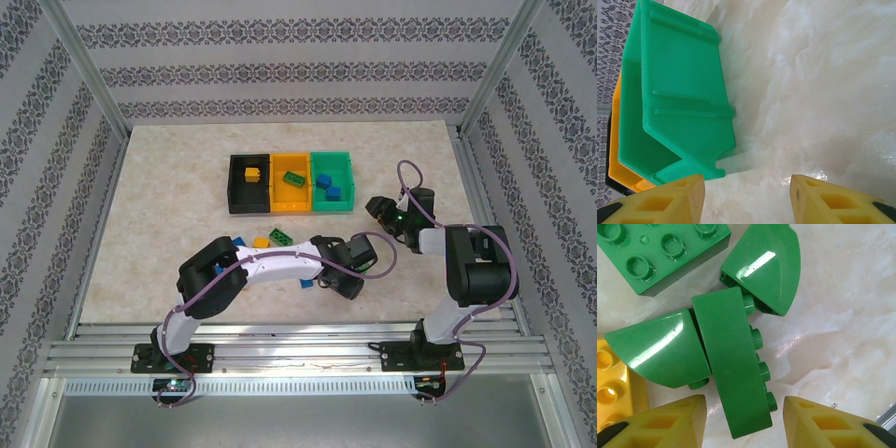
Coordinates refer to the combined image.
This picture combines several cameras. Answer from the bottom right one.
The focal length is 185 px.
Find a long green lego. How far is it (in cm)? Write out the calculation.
Location: (732, 368)
Opposite edges: (711, 368), (757, 355)
Size in the image = sqrt((757 - 711)**2 + (368 - 355)**2) = 48 px
Physical size ~ 1.9 cm
Depth = focal length * physical size / size in the image = 185 * 1.9 / 48 = 7.3 cm
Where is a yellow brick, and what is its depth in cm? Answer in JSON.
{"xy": [608, 383], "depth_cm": 7.9}
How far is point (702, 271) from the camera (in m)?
0.10
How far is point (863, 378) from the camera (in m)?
0.12
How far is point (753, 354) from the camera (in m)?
0.07
